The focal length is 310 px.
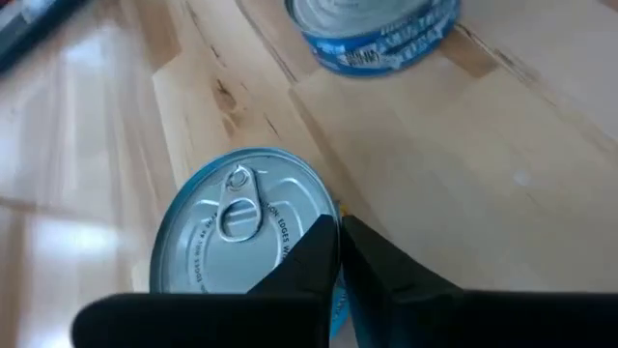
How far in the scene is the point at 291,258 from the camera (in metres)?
0.072

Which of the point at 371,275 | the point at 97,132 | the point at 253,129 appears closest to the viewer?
the point at 371,275

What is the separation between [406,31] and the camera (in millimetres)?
134

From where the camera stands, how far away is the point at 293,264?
0.227 ft

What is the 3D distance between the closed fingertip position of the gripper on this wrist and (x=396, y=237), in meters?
0.034

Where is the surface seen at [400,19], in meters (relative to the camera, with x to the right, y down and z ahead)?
(0.037, -0.066, 0.130)

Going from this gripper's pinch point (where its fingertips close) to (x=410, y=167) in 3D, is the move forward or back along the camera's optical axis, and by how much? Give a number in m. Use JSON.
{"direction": "forward", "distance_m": 0.031}

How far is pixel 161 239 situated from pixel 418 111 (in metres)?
0.130

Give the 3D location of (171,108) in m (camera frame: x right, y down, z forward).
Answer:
(-0.099, -0.048, 0.221)

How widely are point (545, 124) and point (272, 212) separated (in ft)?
0.378

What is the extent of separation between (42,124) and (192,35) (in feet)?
0.560

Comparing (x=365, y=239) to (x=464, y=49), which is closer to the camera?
(x=365, y=239)

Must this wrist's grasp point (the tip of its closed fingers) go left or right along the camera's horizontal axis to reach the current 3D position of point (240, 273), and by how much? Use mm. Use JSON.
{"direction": "left", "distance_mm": 36}

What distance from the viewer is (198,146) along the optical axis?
0.197 m

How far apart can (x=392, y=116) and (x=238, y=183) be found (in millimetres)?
80

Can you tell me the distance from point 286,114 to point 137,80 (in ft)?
0.498

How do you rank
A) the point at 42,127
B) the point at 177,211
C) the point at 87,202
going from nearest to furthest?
the point at 177,211 < the point at 87,202 < the point at 42,127

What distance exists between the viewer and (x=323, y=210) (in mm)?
115

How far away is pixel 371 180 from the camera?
0.145 metres

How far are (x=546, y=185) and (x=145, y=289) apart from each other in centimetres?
19.7

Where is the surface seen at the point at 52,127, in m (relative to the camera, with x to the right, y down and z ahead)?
(-0.230, -0.044, 0.276)

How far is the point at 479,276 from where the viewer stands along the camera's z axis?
115mm

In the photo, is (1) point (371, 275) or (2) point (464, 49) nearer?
(1) point (371, 275)

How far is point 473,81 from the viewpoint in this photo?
14.4 cm

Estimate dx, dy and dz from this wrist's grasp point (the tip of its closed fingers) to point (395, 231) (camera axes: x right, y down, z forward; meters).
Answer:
(0.026, 0.004, 0.023)

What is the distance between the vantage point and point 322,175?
0.511 feet

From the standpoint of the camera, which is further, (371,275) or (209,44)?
(209,44)
